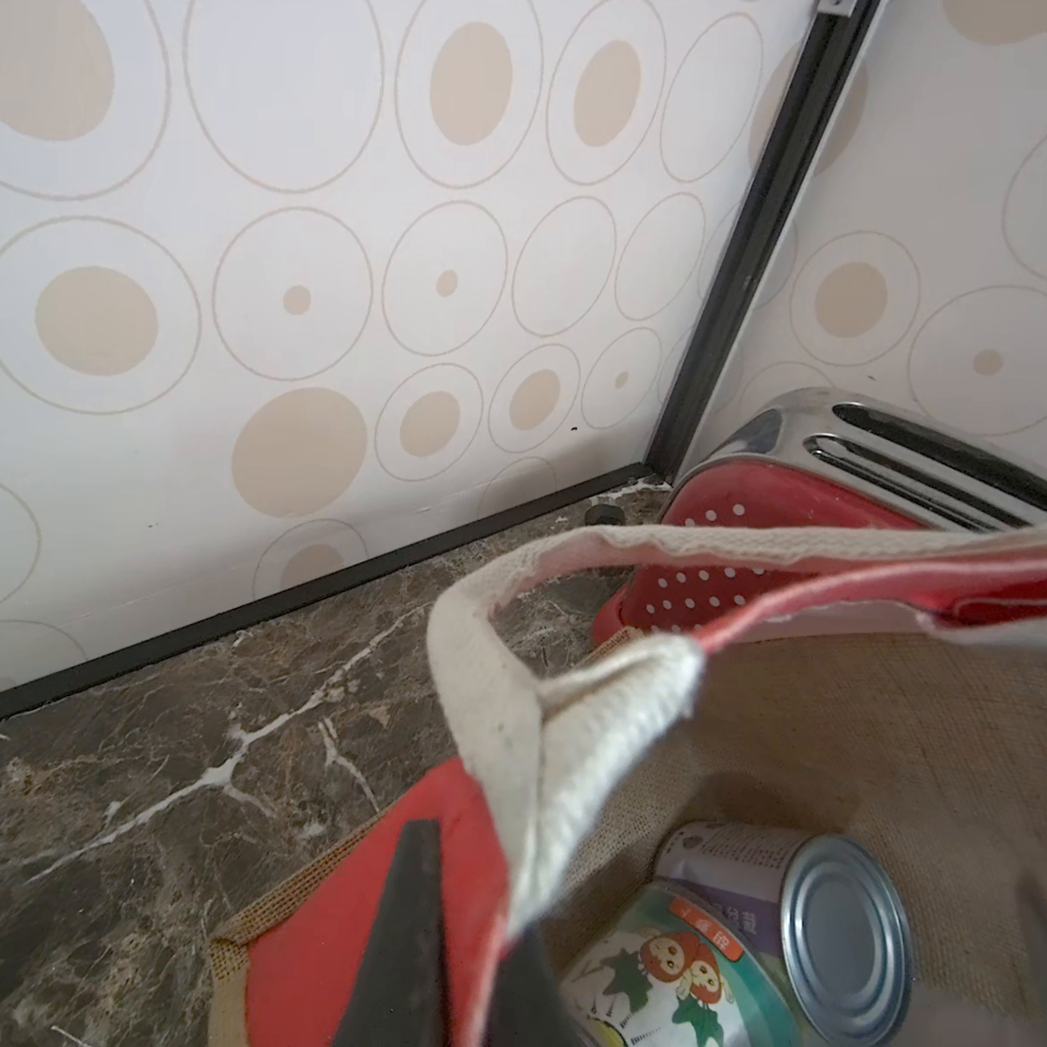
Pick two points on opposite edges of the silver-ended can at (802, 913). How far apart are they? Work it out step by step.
Real size: about 6.7 cm
Opposite edges: (758, 959), (865, 851)
Apparent size = sqrt((865 - 758)^2 + (959 - 851)^2) = 152 px
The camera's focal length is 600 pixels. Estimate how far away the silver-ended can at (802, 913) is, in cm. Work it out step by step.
Depth = focal length * real size / apparent size = 600 * 6.7 / 152 = 26.4 cm
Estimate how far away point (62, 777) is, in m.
0.351
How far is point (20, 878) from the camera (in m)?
0.312
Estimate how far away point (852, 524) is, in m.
0.310
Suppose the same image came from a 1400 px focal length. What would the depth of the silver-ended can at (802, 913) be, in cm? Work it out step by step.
Depth = focal length * real size / apparent size = 1400 * 6.7 / 152 = 61.7 cm
